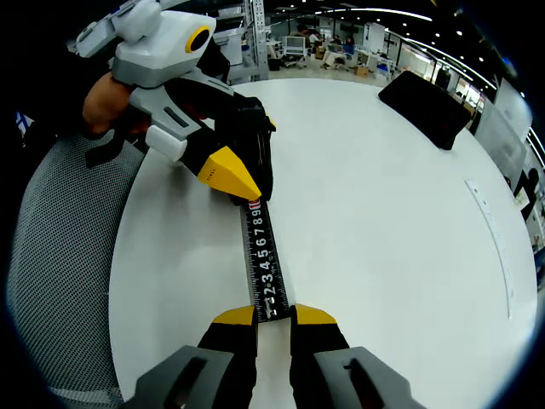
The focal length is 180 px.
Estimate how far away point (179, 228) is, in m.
0.162
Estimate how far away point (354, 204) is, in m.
0.168
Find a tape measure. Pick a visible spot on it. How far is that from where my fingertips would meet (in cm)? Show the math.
Where the fingertips would meet: at (279, 298), depth ≈ 12.5 cm
Tape measure: at (267, 289), depth ≈ 11.3 cm
Forward = object depth - fingertip depth = 11.3 - 12.5 = -1.2 cm
Right of the fingertips ≈ -0.8 cm
Down from the fingertips ≈ -1.3 cm
Straight-line distance = sqrt(forward^2 + right^2 + down^2) = sqrt((-1.2)^2 + (-0.8)^2 + (-1.3)^2) = 1.9 cm
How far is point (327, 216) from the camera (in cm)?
16.3
